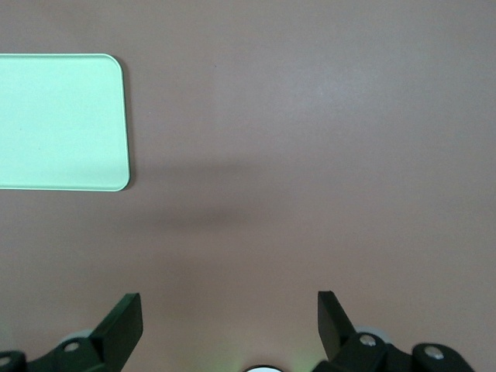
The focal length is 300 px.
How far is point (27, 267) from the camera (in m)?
0.681
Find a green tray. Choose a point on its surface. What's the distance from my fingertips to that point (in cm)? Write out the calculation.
Where the fingertips would meet: at (230, 296), depth ~ 16.4 cm
Green tray: at (64, 139), depth ~ 60.5 cm
Forward = object depth - fingertip depth = 60.5 - 16.4 = 44.1 cm
Right of the fingertips ~ -36.6 cm
Down from the fingertips ~ -15.8 cm
Straight-line distance = sqrt(forward**2 + right**2 + down**2) = sqrt(44.1**2 + (-36.6)**2 + (-15.8)**2) = 59.4 cm
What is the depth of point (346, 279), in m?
0.635
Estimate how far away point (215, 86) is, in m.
0.567
